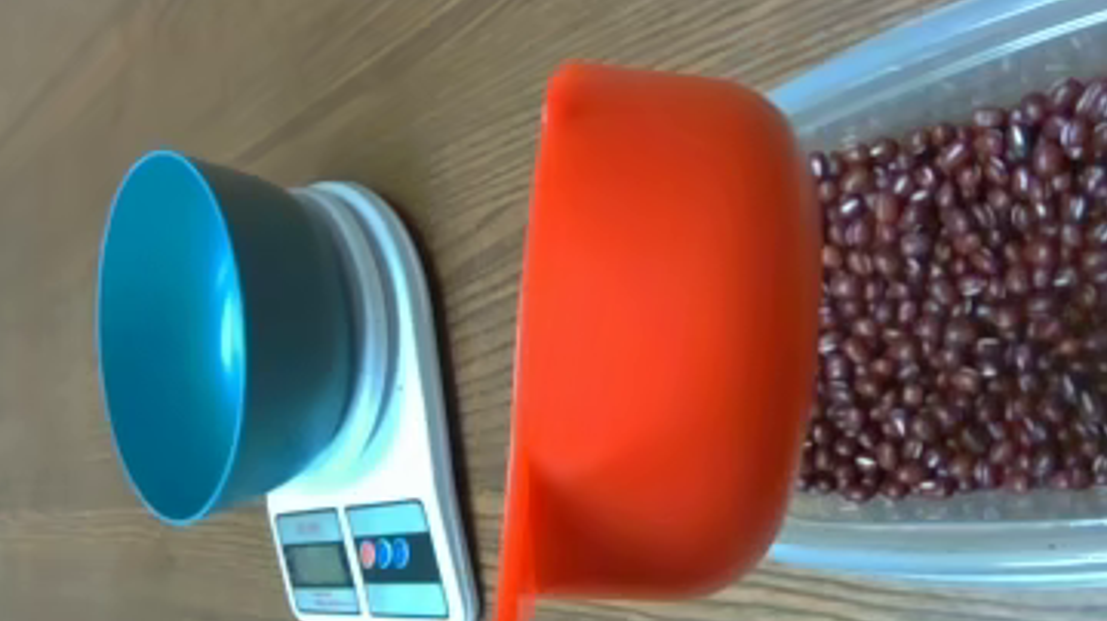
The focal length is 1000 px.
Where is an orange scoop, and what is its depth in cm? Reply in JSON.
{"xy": [674, 225], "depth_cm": 8.8}
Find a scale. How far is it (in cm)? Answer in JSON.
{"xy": [367, 533], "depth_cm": 47.7}
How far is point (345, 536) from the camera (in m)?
0.49
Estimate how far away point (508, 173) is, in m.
0.42
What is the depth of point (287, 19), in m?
0.56
